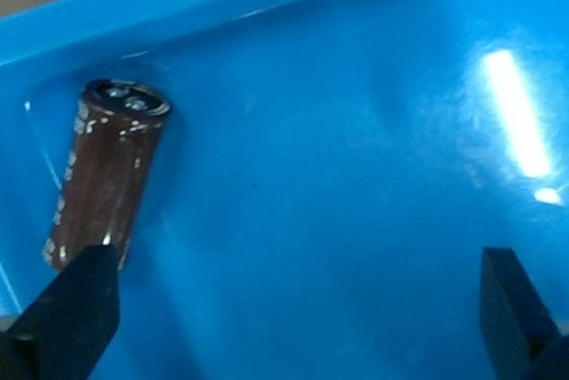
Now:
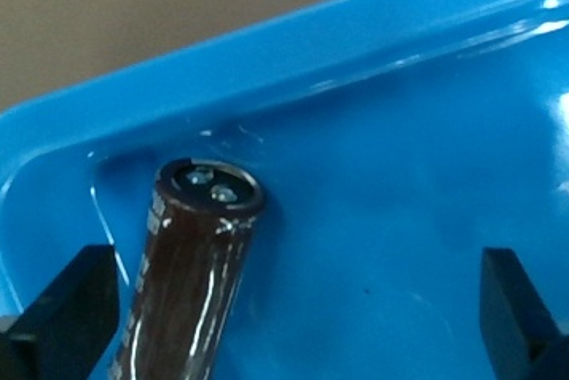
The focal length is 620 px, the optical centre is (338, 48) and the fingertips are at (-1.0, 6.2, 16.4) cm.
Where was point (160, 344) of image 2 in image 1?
[84, 220]
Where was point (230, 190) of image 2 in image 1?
[142, 101]
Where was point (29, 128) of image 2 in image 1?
out of view
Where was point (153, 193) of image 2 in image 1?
[79, 102]
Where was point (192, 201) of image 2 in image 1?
[111, 108]
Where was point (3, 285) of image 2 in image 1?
out of view
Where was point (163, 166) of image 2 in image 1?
[87, 82]
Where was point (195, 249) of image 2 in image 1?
[113, 145]
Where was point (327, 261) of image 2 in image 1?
[222, 161]
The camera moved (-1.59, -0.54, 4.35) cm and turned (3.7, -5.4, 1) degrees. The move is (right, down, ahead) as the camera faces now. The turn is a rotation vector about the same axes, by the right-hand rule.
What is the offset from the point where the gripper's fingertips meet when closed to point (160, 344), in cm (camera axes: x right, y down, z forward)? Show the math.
Same point in image 1: (84, 220)
Lens distortion: small
Without the rotation = (84, 220) rotated by (-3.7, 5.4, -1) degrees = (149, 261)
Parallax in y = 261 - 344 = -83 px
Pixels from centre = 261 - 48 = 213 px
Depth = (focal length * move down - pixels from centre * move ahead) / parallax = (620 * (-0.54) - 213 * 4.35) / (-83) = (-334.8 - 926.55) / (-83) = -1261.35 / (-83) = 15.2 cm
Right of the camera = (x - centre x) * depth / focal length = (160 - 338) * 15.2 / 620 = -4.4 cm
Down from the camera = (y - centre y) * depth / focal length = (344 - 48) * 15.2 / 620 = 7.3 cm
Offset = (right, down, depth) - fingertips = (-4.4, 7.3, 15.2) - (-1.0, 6.2, 16.4) = (-3.4, 1.1, -1.2) cm
Would the fingertips close on that exact spot? maybe
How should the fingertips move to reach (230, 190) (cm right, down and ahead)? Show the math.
Same point in image 1: (142, 101)
Lens distortion: small
Without the rotation = (142, 101) rotated by (-3.7, 5.4, -1) degrees = (205, 143)
Parallax in y = 143 - 190 = -47 px
Pixels from centre = 143 - 48 = 95 px
Depth = (focal length * move down - pixels from centre * move ahead) / parallax = (620 * (-0.54) - 95 * 4.35) / (-47) = (-334.8 - 413.25) / (-47) = -748.05 / (-47) = 15.9 cm
Right of the camera = (x - centre x) * depth / focal length = (230 - 338) * 15.9 / 620 = -2.8 cm
Down from the camera = (y - centre y) * depth / focal length = (190 - 48) * 15.9 / 620 = 3.6 cm
Offset = (right, down, depth) - fingertips = (-2.8, 3.6, 15.9) - (-1.0, 6.2, 16.4) = (-1.8, -2.6, -0.5) cm
Would the fingertips close on that exact spot? no
